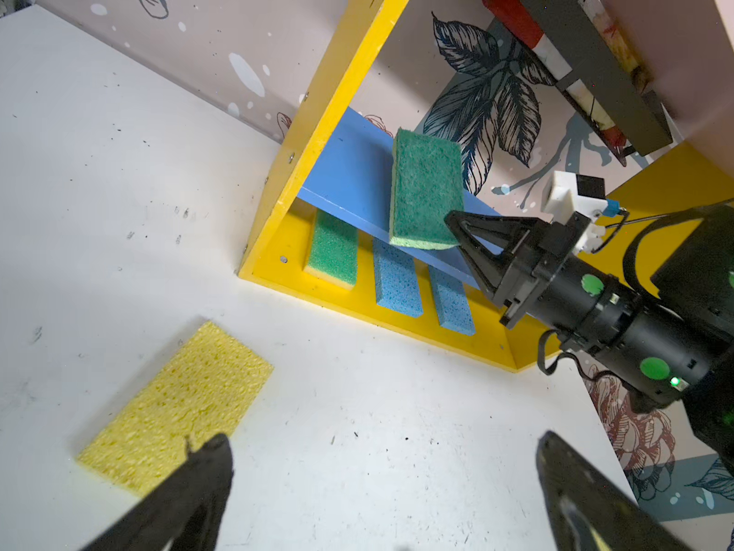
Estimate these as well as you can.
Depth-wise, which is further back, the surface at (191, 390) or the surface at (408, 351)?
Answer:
It's the surface at (408, 351).
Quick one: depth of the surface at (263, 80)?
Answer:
Roughly 50.1 centimetres.
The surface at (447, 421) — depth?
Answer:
I'd estimate 41.7 centimetres.
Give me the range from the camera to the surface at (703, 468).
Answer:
The surface at (703, 468) sits about 56.8 centimetres away.
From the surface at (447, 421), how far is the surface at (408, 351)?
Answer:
About 9.9 centimetres apart.
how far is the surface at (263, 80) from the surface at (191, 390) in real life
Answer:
They're about 45.0 centimetres apart.
